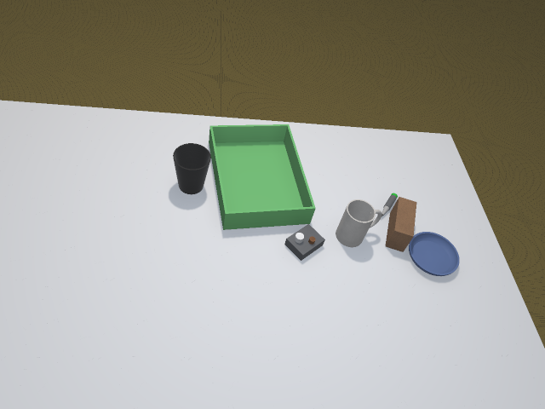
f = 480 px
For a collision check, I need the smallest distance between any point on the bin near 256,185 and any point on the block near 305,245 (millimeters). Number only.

17

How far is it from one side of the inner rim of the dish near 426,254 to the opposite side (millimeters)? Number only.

120

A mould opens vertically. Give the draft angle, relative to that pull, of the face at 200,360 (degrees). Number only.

90

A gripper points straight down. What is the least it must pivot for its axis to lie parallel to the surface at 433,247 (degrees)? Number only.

89

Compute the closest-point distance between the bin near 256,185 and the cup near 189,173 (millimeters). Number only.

23

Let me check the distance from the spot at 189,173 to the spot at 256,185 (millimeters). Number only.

204

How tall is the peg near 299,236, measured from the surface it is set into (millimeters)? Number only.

15

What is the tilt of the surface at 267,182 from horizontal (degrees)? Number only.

0

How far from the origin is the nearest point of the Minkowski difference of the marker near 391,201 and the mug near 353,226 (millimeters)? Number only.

54

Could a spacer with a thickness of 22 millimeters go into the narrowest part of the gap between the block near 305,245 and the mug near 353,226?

Yep

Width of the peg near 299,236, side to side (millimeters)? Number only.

21

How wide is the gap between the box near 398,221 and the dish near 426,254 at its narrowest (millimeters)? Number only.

7

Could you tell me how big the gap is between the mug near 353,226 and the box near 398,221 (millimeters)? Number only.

35

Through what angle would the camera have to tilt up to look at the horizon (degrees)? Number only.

50

